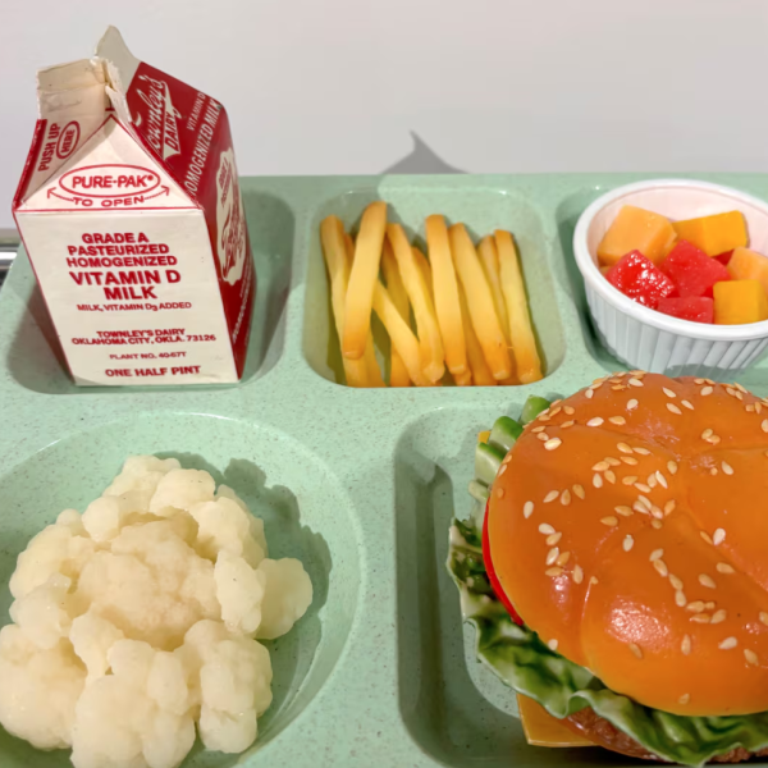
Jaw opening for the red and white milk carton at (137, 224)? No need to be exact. ~0.06 metres
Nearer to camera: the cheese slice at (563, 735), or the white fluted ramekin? the cheese slice
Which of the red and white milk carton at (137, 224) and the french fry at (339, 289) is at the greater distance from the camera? the french fry
